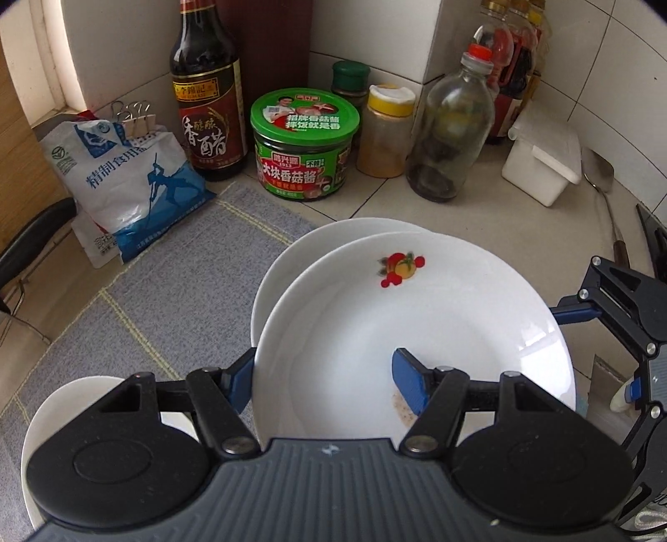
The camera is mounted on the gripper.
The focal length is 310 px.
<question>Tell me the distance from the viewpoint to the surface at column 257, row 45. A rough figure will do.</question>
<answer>10 inches.</answer>
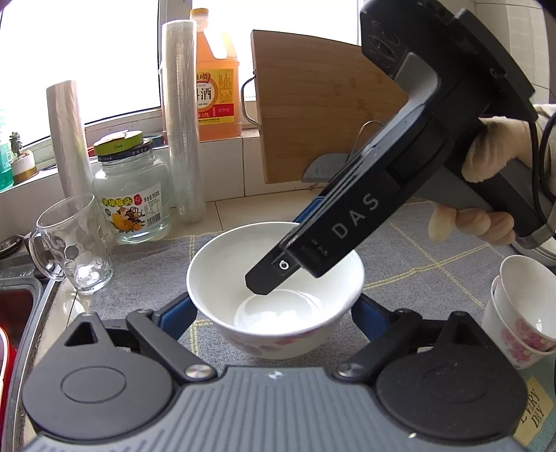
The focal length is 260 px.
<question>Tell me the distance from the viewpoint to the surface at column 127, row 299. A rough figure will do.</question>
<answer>9 inches.</answer>
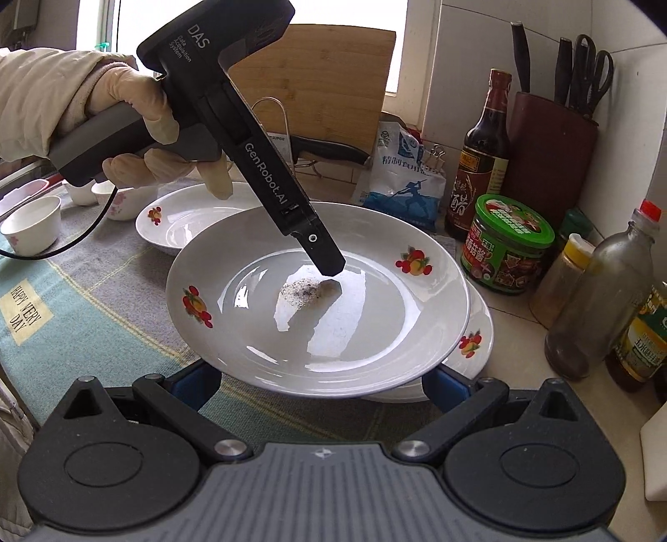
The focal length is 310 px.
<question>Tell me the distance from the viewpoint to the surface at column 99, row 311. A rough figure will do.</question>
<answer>9 inches.</answer>
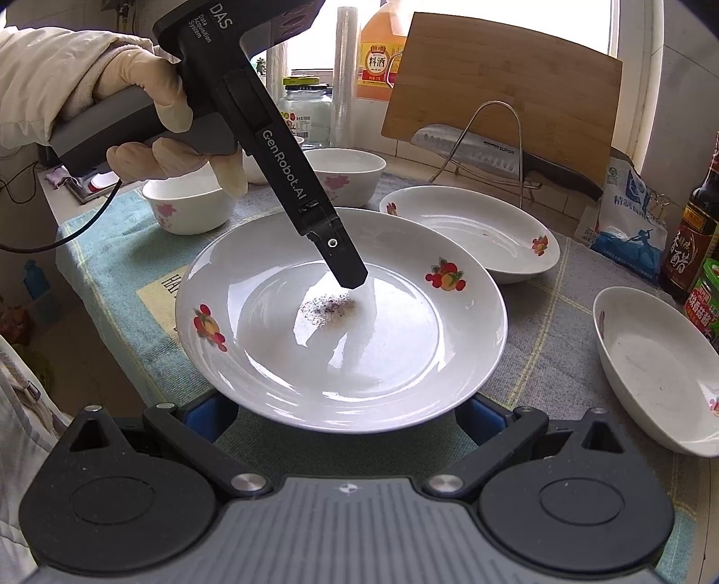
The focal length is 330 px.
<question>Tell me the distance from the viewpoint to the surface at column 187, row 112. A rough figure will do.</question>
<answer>5 inches.</answer>
